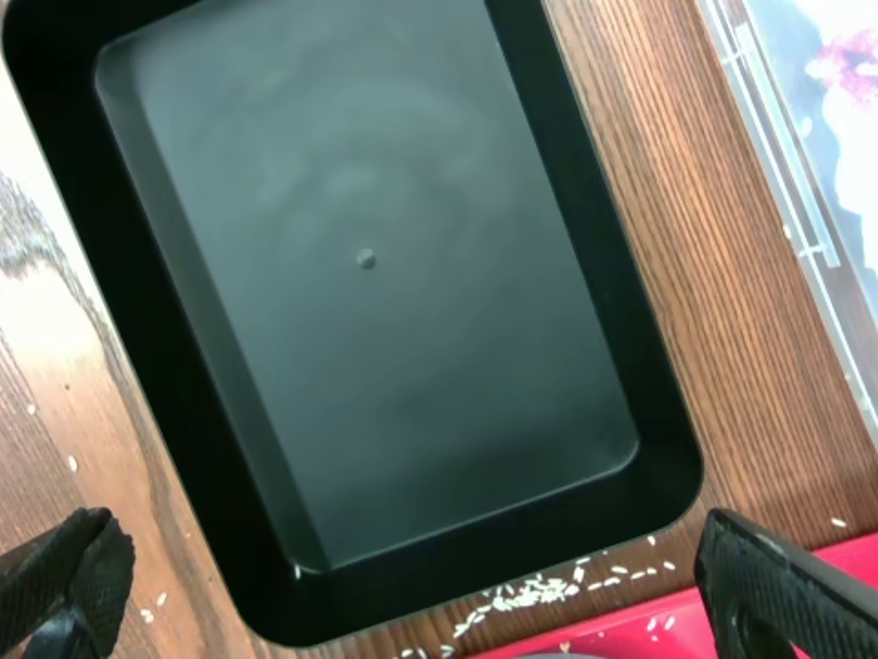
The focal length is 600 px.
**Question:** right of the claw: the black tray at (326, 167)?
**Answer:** no

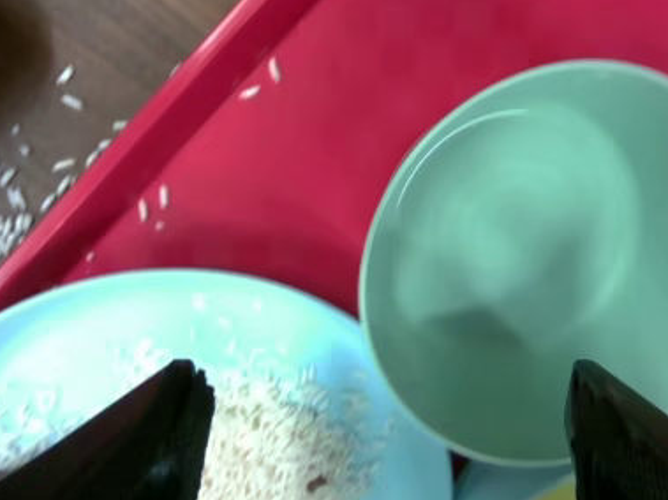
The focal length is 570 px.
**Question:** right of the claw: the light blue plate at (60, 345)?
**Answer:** no

